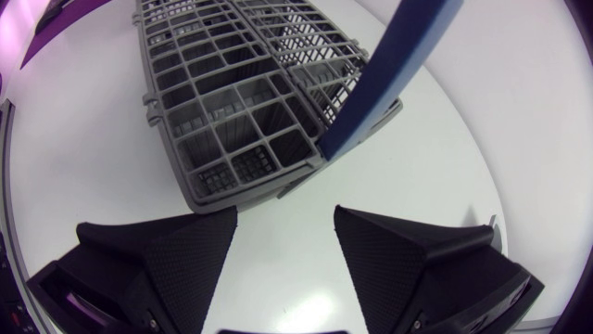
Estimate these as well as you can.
Query: Depth to the surface at (381, 155), please.
Result: 26.3 cm
Query: quick check: the surface at (288, 206) or the surface at (448, 43) closer to cam?
Result: The surface at (288, 206)
Query: Find the depth of the surface at (444, 134).
Result: 32.7 cm
Query: i need the depth for the surface at (407, 93)
Result: 33.4 cm
Query: Which is farther away in this picture, the surface at (416, 181) or the surface at (339, 24)?
Result: The surface at (339, 24)
